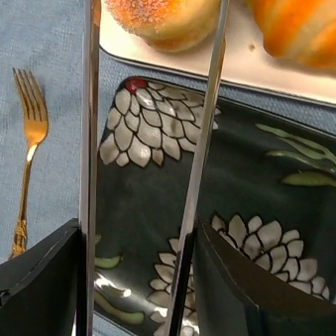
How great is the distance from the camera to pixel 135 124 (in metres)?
0.296

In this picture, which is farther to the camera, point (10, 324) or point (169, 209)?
point (169, 209)

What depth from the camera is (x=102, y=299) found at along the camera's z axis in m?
0.314

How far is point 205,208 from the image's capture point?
0.950 ft

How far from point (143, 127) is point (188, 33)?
3.41 inches

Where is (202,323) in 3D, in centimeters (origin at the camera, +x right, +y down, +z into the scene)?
(1.1, 4.8, 11.7)

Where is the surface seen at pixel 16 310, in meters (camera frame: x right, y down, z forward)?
(-0.030, 0.028, 0.075)

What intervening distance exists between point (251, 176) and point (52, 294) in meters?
0.197

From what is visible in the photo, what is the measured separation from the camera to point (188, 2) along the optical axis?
20.9 centimetres

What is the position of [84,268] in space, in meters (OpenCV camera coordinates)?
(-0.029, 0.035, 0.134)

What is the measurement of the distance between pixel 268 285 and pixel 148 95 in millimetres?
218

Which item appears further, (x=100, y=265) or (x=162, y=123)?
(x=100, y=265)

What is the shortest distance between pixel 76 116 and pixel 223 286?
0.882 feet

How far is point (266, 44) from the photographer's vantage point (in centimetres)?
23.3

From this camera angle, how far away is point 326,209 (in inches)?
9.98

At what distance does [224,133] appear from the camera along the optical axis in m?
0.274

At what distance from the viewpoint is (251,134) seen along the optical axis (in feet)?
0.875

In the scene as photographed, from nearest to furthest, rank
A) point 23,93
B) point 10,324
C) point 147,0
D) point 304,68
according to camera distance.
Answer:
point 10,324 < point 147,0 < point 304,68 < point 23,93

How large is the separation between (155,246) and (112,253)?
38mm

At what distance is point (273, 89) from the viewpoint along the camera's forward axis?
256 millimetres

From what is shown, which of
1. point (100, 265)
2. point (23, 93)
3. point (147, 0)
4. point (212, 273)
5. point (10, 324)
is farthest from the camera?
point (23, 93)

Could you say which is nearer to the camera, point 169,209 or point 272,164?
point 272,164

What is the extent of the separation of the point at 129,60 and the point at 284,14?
12.0 centimetres
